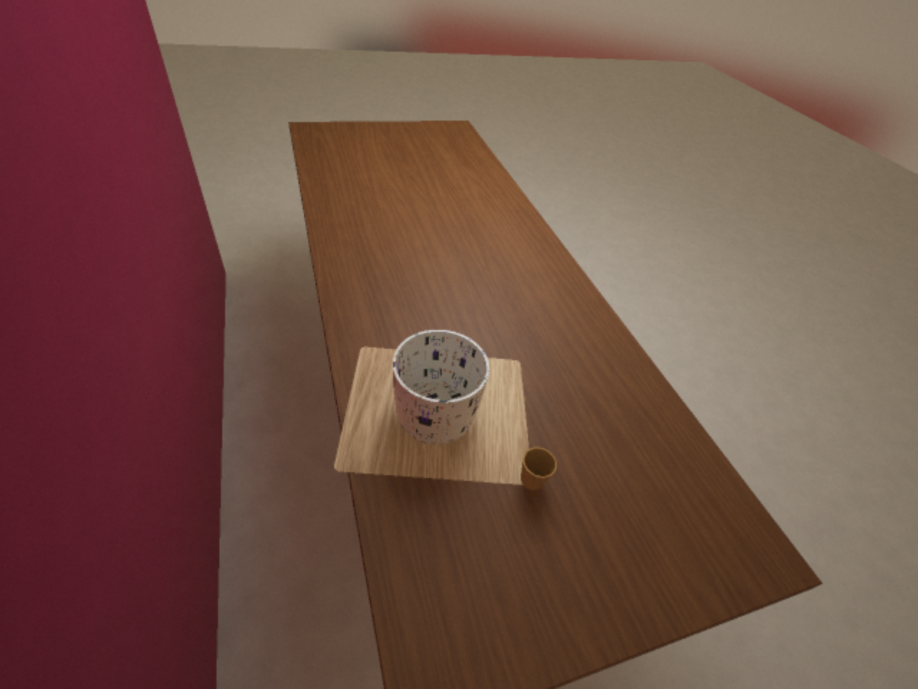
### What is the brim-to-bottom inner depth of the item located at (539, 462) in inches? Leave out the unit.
2

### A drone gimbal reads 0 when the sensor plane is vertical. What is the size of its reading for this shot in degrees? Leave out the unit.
45

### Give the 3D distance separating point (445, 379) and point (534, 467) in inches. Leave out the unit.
9

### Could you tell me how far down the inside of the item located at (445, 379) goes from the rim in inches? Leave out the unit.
5

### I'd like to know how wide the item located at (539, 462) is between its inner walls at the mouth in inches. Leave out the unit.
2

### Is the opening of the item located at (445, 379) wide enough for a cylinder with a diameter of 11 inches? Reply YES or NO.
NO.

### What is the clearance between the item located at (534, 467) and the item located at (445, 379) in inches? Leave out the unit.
4

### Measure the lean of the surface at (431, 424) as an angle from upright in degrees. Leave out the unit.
4

